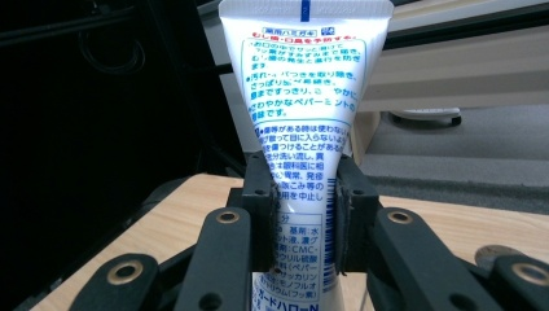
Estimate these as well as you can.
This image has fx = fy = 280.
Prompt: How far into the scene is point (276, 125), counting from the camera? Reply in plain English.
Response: Depth: 87 mm.

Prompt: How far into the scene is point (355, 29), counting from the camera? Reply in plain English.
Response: Roughly 88 mm.

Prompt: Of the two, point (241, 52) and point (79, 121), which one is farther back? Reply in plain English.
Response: Point (79, 121) is farther.

